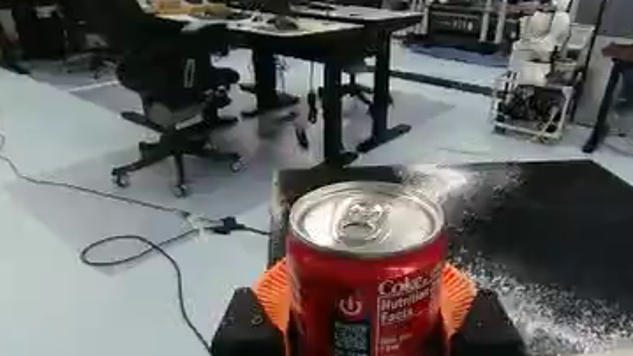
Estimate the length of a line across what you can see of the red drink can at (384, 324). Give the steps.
True span ≈ 5.0 cm
Edges: (297, 324), (438, 324)
Span in the image = 438 - 297 = 141 px
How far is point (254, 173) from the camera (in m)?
2.356
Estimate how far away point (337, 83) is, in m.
2.188
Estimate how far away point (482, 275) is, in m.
0.387
